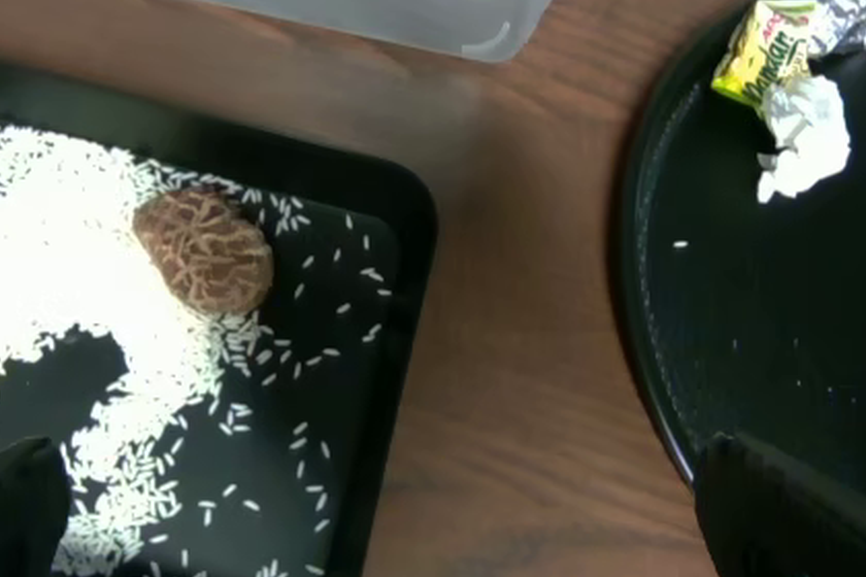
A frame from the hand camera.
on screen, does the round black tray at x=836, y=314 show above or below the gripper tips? above
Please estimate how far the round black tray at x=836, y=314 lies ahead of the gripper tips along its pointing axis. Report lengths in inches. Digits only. 7.6
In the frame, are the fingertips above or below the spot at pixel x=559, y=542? above
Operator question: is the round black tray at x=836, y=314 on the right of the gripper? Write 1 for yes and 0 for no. 1
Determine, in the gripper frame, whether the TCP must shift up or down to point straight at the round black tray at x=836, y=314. down
